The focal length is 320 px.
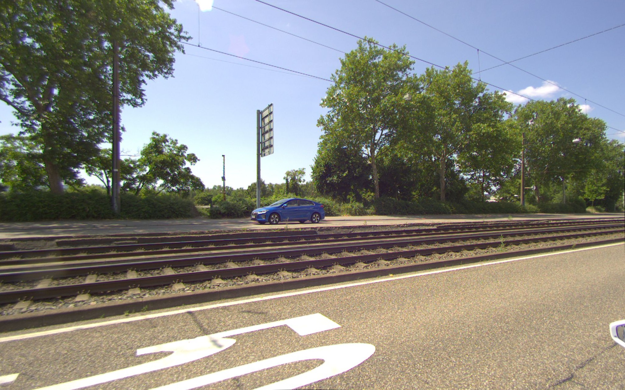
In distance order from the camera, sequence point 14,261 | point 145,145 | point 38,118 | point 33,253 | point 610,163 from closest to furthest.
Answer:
point 14,261 → point 33,253 → point 38,118 → point 145,145 → point 610,163

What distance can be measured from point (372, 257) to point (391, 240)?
2.59m

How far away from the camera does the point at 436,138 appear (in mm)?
35566

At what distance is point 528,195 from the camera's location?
52249 mm

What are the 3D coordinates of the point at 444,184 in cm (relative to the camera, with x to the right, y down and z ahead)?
(1522, -146, 3764)

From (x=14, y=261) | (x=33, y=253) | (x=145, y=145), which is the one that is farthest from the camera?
(x=145, y=145)

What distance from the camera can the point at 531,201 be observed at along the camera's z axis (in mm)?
49130

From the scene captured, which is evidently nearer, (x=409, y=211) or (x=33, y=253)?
(x=33, y=253)

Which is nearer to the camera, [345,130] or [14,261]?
[14,261]

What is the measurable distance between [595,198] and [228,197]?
77679mm

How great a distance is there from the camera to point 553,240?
11318 mm

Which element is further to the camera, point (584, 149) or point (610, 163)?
point (610, 163)

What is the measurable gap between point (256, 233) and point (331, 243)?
333 centimetres

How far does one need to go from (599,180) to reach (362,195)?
2328 inches

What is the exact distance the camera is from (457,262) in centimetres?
746

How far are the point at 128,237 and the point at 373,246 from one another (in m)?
7.47

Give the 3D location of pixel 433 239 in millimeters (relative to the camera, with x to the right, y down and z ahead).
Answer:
(4207, 1433, 11420)

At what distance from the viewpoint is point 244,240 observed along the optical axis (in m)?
10.8

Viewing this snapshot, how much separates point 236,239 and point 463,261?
6.99 m

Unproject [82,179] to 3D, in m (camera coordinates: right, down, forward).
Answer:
(-18.25, -1.33, 25.18)

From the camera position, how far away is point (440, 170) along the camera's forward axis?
38.0 metres

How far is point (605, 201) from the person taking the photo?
66700 millimetres

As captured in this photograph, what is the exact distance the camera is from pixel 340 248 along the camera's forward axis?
921 cm
